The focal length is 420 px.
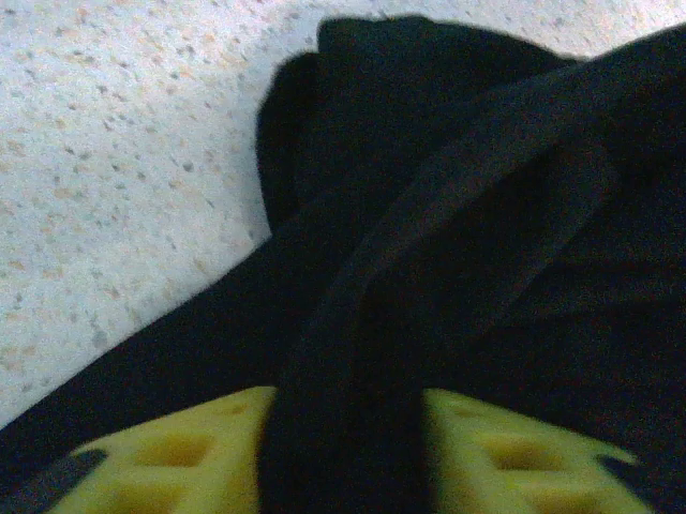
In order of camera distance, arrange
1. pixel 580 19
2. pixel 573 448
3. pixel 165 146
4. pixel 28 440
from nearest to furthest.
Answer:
pixel 573 448, pixel 28 440, pixel 165 146, pixel 580 19

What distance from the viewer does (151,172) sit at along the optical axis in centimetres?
14.0

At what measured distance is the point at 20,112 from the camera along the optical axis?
0.129 meters

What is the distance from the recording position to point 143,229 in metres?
0.137

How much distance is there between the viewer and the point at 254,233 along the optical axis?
149 mm

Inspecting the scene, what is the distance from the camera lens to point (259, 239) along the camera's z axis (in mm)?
149

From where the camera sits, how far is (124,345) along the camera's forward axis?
0.415 feet

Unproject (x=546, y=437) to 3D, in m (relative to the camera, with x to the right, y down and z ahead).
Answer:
(0.034, 0.030, 0.068)

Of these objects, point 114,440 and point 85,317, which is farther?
point 85,317

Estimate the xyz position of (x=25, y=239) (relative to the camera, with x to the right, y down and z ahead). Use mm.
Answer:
(-97, -5, 125)

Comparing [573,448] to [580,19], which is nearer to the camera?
[573,448]

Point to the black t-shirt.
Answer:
[460,215]

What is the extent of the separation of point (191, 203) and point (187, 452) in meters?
0.092

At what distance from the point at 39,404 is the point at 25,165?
7.2cm

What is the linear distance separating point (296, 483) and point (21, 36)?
0.157 m

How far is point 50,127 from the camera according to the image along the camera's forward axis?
0.132m

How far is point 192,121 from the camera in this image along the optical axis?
0.147 metres

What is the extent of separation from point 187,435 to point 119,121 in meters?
0.113
